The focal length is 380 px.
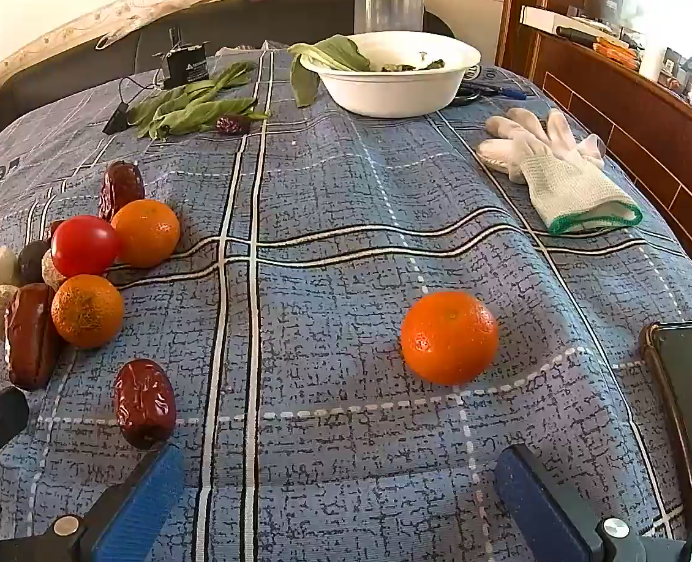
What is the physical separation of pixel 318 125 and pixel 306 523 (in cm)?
25.9

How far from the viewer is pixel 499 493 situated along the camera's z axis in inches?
3.72

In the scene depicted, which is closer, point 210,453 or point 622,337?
point 210,453

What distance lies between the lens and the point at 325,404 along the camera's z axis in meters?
0.120

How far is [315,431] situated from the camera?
0.370 ft

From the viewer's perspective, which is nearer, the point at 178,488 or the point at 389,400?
the point at 178,488

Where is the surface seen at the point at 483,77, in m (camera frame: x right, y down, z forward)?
(0.166, -0.257, 0.394)

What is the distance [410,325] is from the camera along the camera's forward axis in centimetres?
12.2

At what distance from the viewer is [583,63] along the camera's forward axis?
584 mm

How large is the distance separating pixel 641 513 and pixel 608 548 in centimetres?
4.8

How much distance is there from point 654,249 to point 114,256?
29.2 centimetres

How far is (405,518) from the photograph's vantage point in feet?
0.303

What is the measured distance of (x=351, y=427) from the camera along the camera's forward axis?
0.114 meters

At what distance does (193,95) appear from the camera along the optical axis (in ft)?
1.123

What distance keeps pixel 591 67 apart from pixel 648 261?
66.9 centimetres

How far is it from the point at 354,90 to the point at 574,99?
0.680 metres

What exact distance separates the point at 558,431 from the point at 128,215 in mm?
198

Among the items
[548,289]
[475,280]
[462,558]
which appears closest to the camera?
[462,558]

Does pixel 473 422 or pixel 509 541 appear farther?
pixel 473 422

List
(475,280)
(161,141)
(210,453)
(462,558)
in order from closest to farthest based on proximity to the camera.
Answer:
(462,558)
(210,453)
(475,280)
(161,141)

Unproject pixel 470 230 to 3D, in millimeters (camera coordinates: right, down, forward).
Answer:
(61, -26, 177)

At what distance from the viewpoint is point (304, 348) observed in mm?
135

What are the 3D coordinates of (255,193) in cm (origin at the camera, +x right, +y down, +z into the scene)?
(-5.1, -5.1, 20.5)
